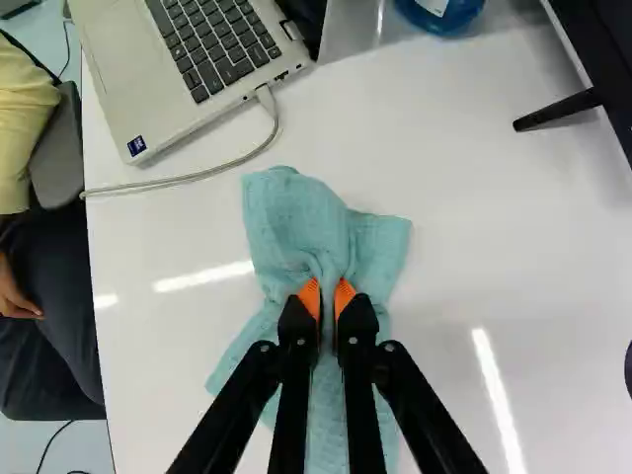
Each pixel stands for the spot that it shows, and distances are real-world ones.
- est. distance pixel column 186, row 148 to pixel column 370, row 79: 202 millimeters.
- 3D distance between pixel column 322, row 382 and pixel column 118, row 131: 315 millimeters.
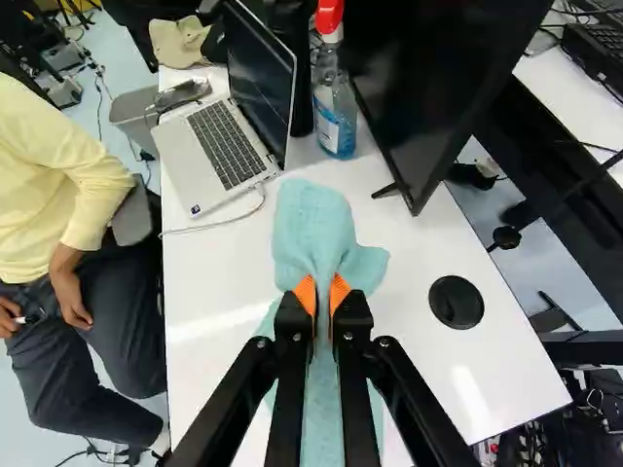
- est. distance pixel column 452, row 153 to pixel column 463, row 243: 221 millimeters.
- 3D distance between pixel column 416, row 72 and pixel column 336, row 138: 199 millimeters.
